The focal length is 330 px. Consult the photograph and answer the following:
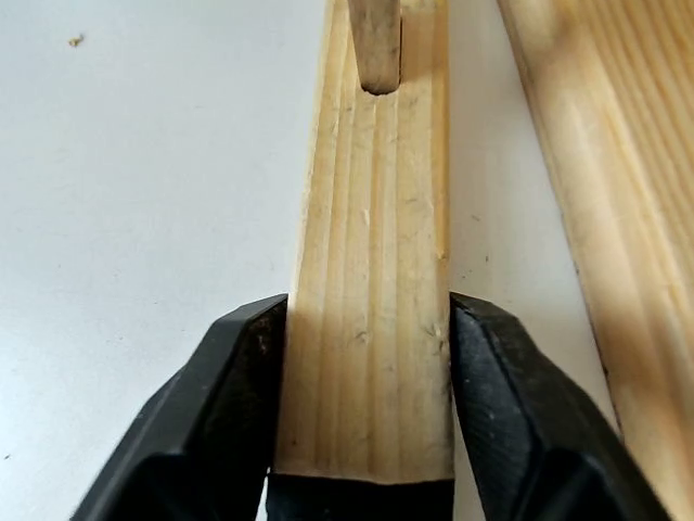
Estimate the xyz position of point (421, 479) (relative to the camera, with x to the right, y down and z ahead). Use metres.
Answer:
(0.014, 0.042, 0.071)

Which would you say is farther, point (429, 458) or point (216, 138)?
point (216, 138)

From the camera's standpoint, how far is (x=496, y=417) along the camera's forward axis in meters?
0.061

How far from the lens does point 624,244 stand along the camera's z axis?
10.0 centimetres

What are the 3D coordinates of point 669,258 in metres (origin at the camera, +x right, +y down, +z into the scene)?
(0.084, -0.006, 0.088)

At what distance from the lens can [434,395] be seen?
0.075 m

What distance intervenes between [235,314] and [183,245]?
0.187ft

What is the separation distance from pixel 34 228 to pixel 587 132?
0.199m

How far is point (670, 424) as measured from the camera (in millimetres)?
86

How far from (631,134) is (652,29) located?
0.157 feet

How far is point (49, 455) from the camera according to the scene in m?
0.097

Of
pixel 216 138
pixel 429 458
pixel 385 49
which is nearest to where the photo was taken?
pixel 429 458

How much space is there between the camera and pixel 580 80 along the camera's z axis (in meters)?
0.114

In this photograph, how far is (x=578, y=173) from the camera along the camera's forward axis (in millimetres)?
115

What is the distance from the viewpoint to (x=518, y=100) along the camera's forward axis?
138mm

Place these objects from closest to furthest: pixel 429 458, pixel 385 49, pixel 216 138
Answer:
1. pixel 429 458
2. pixel 385 49
3. pixel 216 138

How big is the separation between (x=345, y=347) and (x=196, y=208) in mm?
83

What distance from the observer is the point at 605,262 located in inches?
4.16

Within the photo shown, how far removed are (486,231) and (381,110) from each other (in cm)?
5.6

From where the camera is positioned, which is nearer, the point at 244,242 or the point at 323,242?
the point at 323,242

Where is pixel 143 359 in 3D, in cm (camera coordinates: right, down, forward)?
(-6.8, 2.5, 10.6)

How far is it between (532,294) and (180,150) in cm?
14.2
